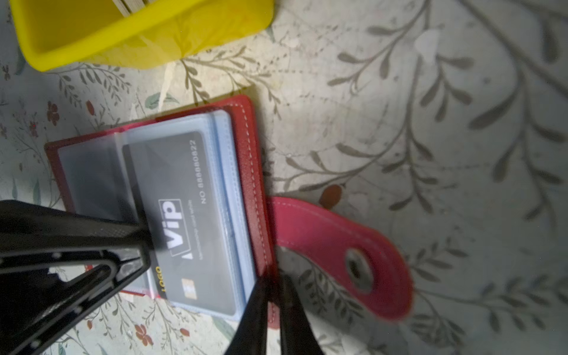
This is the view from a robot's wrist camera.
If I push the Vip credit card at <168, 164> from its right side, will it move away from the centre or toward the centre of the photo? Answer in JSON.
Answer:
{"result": "away from the centre"}
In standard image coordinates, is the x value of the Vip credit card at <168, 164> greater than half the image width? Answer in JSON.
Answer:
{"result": "no"}
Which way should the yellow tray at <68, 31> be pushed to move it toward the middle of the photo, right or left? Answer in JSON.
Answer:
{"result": "right"}
